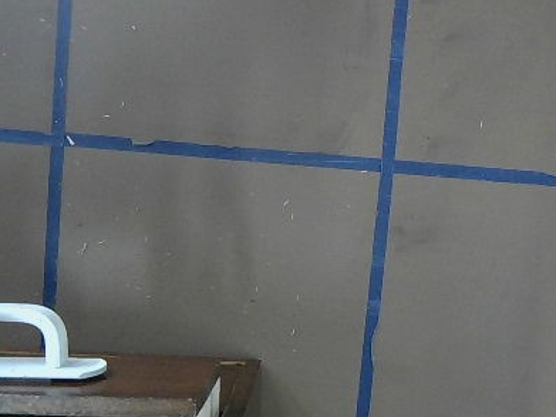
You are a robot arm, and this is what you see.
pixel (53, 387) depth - 36.4 centimeters.
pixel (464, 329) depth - 48.8 centimeters.
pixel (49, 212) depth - 50.3 centimeters.
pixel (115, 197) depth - 50.0 centimeters.
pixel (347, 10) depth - 48.8 centimeters.
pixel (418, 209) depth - 48.8 centimeters.
